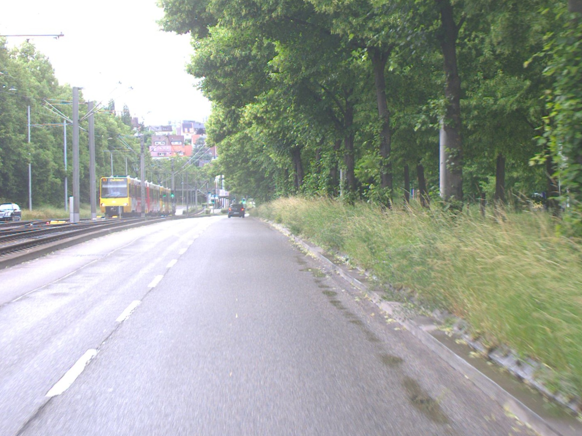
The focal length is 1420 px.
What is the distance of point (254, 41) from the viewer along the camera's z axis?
35972 millimetres

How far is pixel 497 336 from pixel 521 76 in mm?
24421

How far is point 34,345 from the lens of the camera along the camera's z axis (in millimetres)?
13262

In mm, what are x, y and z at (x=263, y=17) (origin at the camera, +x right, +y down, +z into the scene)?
(-626, -4620, 32729)

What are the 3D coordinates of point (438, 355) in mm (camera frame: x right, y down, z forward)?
(1352, 1250, 13041)

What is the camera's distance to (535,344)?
36.8 feet

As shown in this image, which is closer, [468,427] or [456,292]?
[468,427]

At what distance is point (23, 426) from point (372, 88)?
3411cm

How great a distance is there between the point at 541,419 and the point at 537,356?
74.9 inches

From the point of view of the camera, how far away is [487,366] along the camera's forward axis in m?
11.7

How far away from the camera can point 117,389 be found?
10.4m

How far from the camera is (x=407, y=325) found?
15591 millimetres

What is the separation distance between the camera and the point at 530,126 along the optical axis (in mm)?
50528

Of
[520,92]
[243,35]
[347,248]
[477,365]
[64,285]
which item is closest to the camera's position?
[477,365]

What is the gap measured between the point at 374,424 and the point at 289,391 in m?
1.50

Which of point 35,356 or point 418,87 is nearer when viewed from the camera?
point 35,356

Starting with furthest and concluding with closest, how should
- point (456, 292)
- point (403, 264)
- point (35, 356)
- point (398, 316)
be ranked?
point (403, 264) > point (398, 316) > point (456, 292) > point (35, 356)

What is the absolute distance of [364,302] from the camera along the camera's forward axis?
19.2 metres

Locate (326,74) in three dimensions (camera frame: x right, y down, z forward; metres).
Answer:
(0.94, -3.80, 37.73)

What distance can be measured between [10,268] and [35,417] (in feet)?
56.6

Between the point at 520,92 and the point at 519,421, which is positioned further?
the point at 520,92

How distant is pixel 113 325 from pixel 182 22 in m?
19.9

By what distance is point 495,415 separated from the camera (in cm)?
958
